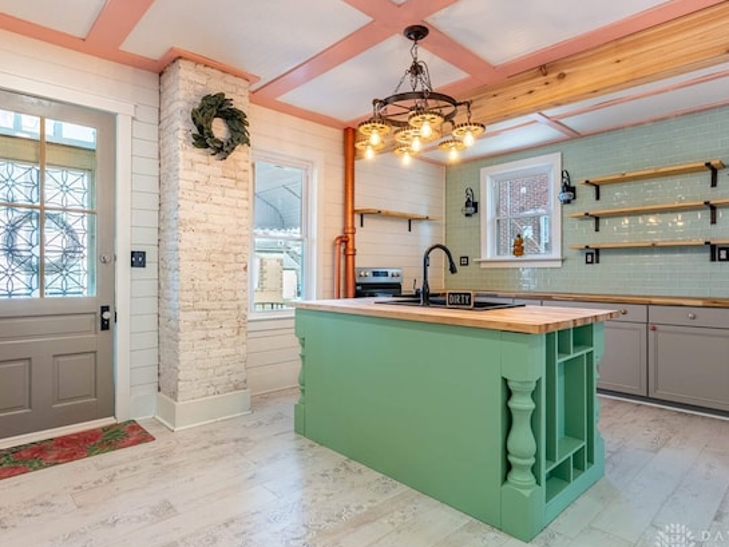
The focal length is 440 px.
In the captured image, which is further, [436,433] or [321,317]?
[321,317]

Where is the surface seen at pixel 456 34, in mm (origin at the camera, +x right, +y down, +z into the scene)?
(591, -1528, 2796)

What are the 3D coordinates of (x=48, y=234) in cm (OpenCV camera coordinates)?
(-220, -27, 314)

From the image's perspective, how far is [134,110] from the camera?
3.43 m

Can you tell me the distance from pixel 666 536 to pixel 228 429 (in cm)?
267

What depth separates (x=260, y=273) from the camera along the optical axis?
429 centimetres

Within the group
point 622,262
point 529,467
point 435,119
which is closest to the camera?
point 529,467

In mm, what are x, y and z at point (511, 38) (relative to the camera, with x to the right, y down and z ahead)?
(957, -1529, 2835)

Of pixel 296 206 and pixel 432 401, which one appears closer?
pixel 432 401

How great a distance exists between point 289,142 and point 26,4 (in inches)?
84.1

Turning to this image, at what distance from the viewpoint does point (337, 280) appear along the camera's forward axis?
4747mm

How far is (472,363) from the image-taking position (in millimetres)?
2038

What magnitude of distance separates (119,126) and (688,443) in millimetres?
4626

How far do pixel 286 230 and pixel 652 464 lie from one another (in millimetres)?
3517

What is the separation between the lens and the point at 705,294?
3816 mm

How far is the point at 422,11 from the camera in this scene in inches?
100

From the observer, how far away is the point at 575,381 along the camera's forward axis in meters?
2.30

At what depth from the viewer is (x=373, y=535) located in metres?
1.91

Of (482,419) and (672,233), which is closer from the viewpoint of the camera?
(482,419)

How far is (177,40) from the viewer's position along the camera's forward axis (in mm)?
3037

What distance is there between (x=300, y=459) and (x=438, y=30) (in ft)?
9.18

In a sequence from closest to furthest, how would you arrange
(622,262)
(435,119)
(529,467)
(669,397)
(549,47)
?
(529,467) → (435,119) → (549,47) → (669,397) → (622,262)

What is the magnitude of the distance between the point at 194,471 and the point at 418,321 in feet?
5.15
